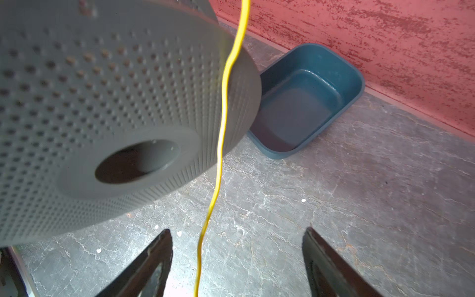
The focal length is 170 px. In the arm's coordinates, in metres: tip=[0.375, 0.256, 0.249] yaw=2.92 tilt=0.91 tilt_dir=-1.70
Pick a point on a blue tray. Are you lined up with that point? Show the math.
Blue tray: pixel (316, 103)
Where the gripper would land if lowered straight down: (247, 231)
Offset right in the image ≈ 0.165 m
Offset up in the image ≈ 0.245 m
Image right, in the arm's axes = (cos(yaw), sin(yaw)) = (cos(2.92), sin(2.92)) = (-0.976, 0.220)
Image up, in the arm's axes = (-sin(yaw), cos(yaw)) = (-0.220, -0.976)
Move = offset right × image right + offset up × image up = 0.165 × (-0.976, 0.220) + 0.245 × (-0.220, -0.976) = (-0.215, -0.203) m
Target = tip + move = (0.375, 0.256) + (-0.215, -0.203) = (0.160, 0.053) m
Distance to move = √((-0.215)² + (-0.203)²) = 0.296 m
Lined up (within 0.02 m)? 0.296 ≥ 0.02, so no
